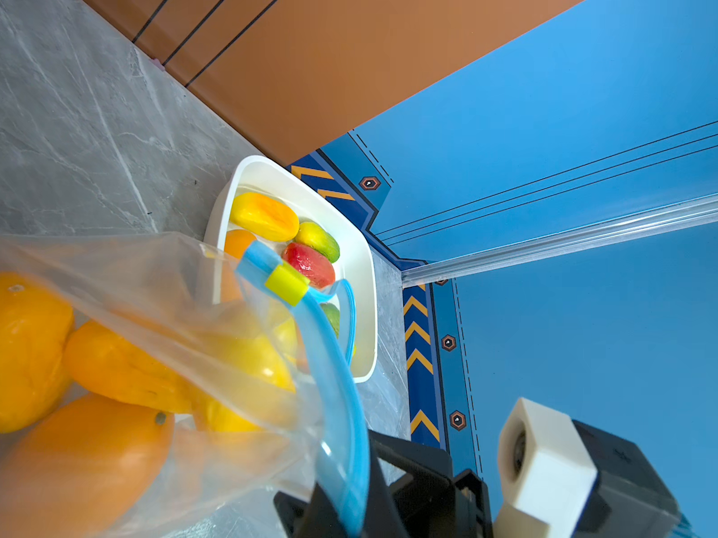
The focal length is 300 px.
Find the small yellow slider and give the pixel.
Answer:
(285, 282)

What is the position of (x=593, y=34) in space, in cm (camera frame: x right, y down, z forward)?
(30.8, -28.9, 39.8)

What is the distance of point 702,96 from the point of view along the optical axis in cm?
47.6

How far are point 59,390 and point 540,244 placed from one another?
96.3 cm

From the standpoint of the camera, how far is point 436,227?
0.80 metres

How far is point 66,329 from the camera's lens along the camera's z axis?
17.8cm

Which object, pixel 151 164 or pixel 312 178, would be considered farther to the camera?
pixel 312 178

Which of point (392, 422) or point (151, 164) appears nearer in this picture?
point (151, 164)

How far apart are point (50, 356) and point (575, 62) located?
2.097 feet

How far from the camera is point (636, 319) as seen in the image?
0.71 meters

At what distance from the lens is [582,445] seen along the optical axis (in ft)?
0.37

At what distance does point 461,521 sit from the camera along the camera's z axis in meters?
0.15

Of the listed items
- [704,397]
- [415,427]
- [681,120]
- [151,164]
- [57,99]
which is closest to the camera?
[57,99]

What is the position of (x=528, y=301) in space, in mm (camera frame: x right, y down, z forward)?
(468, 84, 848)

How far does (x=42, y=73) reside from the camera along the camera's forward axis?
0.29m

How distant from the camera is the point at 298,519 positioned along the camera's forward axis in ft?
0.46

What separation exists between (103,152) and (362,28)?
1.104ft

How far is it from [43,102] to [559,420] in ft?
1.54
